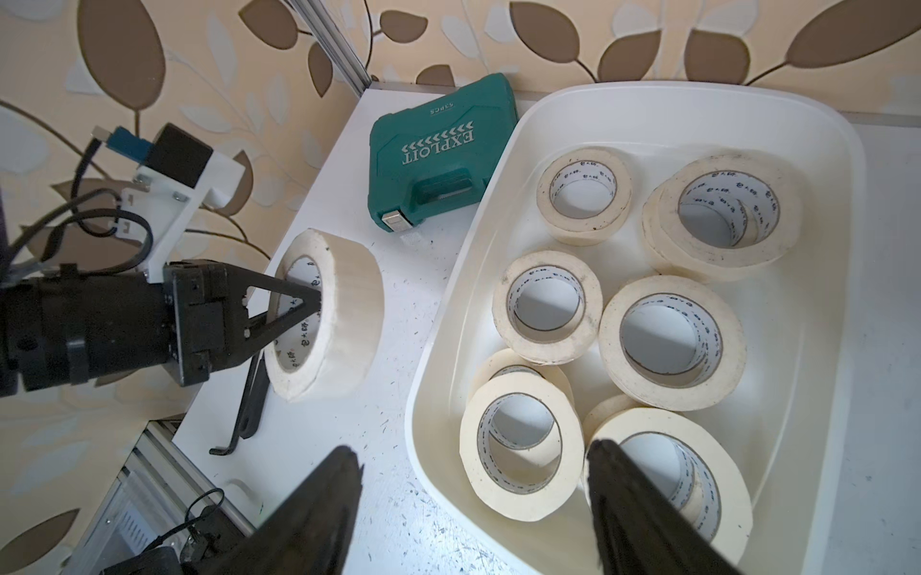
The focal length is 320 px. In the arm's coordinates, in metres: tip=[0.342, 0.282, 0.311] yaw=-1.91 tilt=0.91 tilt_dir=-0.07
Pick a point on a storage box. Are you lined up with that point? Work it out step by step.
Storage box: pixel (430, 358)
Going straight down, the gripper lands at: (546, 441)
Offset right in the picture: about -0.111 m
Offset up in the picture: about 0.073 m
Picture right, in the arm's axes = (cos(yaw), sin(yaw)) = (cos(-1.91), sin(-1.91)) = (-0.333, -0.943)
Picture up, in the arm's axes = (-sin(yaw), cos(yaw)) = (0.943, -0.333)
Move = offset right * picture right + offset up * picture up = -0.111 * (-0.333, -0.943) + 0.073 * (0.943, -0.333) = (0.106, 0.080) m
New position = tip + move = (0.342, 0.282) + (0.106, 0.080) = (0.448, 0.362) m
Distance to move = sqrt(0.106^2 + 0.080^2) = 0.133 m
Lined up (within 0.02 m)? 0.133 >= 0.02, so no
